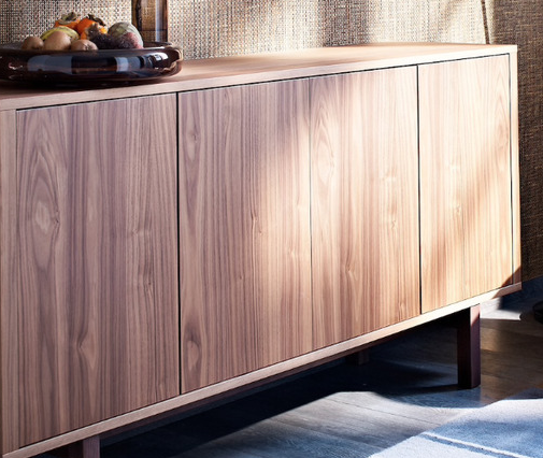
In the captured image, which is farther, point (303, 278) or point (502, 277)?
point (502, 277)

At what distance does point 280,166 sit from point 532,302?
1768mm

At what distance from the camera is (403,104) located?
8.23 feet

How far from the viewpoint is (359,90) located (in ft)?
7.87

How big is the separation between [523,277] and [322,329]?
1510mm

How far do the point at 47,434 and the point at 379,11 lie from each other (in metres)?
1.68

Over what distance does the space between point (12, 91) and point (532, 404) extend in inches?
60.7

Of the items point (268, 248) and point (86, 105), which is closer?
point (86, 105)

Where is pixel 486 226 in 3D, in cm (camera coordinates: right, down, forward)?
(53, -1, 279)

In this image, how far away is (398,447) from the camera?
2485 mm

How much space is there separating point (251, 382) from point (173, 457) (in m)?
0.34

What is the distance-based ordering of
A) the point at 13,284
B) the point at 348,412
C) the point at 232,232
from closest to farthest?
the point at 13,284
the point at 232,232
the point at 348,412

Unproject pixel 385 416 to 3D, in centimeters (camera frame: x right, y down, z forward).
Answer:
(27, 45, 270)

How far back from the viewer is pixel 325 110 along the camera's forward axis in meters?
2.32

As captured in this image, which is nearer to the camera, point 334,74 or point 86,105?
point 86,105

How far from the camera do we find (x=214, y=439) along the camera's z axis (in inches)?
101

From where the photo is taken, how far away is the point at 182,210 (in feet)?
6.72

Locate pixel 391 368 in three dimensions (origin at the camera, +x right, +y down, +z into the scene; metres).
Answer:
(0.33, 0.38, 3.09)

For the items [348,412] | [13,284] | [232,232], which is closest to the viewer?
[13,284]

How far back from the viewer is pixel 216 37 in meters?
2.65

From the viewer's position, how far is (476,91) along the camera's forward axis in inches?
107

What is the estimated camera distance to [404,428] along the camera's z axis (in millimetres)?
2617

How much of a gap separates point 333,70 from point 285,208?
0.31 meters
